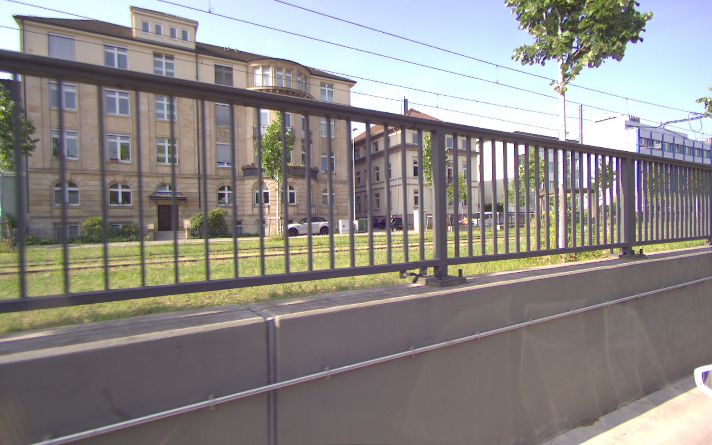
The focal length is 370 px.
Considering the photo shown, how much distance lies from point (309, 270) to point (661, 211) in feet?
14.0

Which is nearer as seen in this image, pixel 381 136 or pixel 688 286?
pixel 381 136

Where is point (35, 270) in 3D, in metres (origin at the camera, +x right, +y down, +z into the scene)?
(-4.77, 0.64, 5.38)

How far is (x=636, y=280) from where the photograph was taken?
3.34 m

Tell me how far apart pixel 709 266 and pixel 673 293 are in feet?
3.08

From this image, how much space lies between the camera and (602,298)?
9.64ft

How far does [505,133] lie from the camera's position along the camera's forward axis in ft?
8.67

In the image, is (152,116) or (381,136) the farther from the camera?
(381,136)

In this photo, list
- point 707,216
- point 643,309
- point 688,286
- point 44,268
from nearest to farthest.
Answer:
point 643,309
point 688,286
point 707,216
point 44,268

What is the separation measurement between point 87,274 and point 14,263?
3954 millimetres

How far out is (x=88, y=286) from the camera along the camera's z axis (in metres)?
4.41

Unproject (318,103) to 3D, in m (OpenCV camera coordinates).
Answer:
(-0.21, -0.60, 1.88)

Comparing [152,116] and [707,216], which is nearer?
[152,116]

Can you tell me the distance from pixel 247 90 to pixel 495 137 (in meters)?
1.77

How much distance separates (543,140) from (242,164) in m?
35.1

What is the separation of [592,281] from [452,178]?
1.51 m

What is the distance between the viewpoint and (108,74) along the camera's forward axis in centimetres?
147

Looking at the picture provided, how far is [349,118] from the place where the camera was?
1.99m

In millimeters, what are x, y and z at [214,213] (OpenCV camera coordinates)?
(-12160, -953, 30848)

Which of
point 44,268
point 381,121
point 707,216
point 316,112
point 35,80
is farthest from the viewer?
point 44,268

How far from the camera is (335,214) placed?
133 feet

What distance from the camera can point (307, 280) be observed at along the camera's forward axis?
4186 mm

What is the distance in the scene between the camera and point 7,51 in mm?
1217
